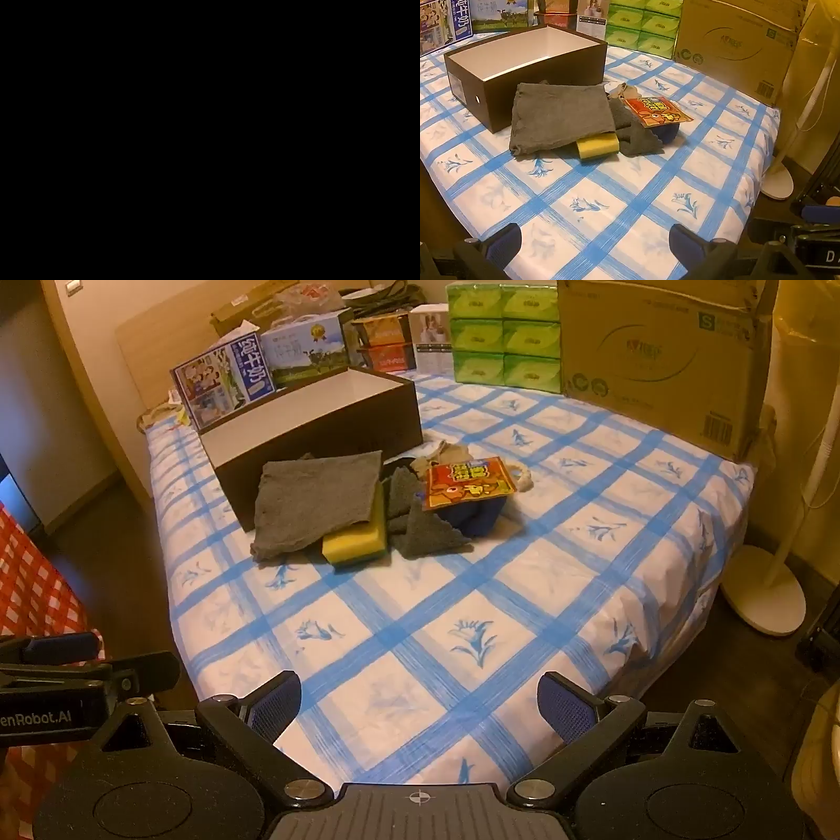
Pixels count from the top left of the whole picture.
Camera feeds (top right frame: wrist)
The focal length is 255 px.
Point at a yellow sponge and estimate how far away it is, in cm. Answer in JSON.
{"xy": [598, 149], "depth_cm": 43.3}
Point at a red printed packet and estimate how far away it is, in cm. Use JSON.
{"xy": [656, 112], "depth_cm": 49.3}
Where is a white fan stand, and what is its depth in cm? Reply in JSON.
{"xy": [777, 183], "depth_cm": 106.1}
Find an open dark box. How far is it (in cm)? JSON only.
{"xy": [521, 78], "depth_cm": 46.4}
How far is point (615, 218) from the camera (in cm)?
37.8
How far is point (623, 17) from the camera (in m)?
0.818
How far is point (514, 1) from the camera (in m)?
0.888
